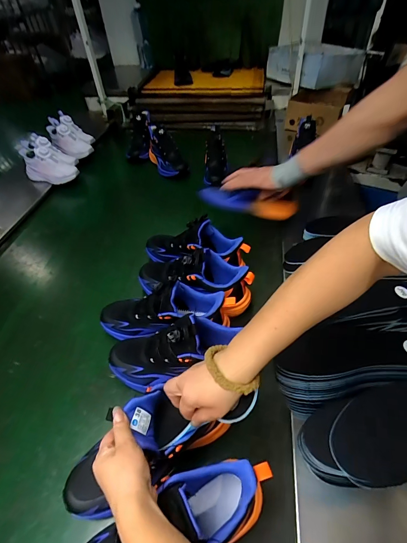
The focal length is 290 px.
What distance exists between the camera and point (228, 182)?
2.254 feet

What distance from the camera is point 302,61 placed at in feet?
3.525

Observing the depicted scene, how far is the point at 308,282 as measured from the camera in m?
0.285

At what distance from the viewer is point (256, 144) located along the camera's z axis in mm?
1272

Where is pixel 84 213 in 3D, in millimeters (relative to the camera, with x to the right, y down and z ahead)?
(-414, -200, 1007)

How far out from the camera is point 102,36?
1.552 metres

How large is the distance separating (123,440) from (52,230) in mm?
790

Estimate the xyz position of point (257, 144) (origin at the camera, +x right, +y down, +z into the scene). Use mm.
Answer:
(238, -557, 1268)

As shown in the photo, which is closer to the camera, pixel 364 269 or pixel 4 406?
pixel 364 269

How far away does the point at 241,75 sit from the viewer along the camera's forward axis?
1.523 metres

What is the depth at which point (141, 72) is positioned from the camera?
5.202ft

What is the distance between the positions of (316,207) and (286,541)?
1.194 metres

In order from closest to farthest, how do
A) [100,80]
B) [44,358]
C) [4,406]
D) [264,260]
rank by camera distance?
[4,406]
[44,358]
[264,260]
[100,80]

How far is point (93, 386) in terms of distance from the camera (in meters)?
0.533

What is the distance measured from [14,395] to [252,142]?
1.233 metres

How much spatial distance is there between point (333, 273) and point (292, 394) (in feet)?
0.805

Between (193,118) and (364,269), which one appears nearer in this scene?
(364,269)

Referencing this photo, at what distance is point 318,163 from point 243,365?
1.403 feet

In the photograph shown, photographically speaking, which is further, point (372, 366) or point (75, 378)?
point (75, 378)

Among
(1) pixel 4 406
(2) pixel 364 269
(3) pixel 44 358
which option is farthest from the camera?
(3) pixel 44 358

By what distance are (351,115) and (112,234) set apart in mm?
662

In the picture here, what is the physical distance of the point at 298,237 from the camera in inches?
31.73

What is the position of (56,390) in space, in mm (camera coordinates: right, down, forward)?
(-271, 220, 533)
